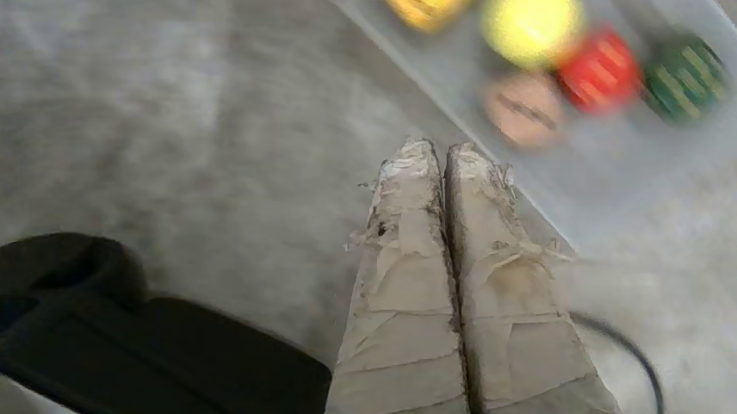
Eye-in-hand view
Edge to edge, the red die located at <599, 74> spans 50 millimeters.
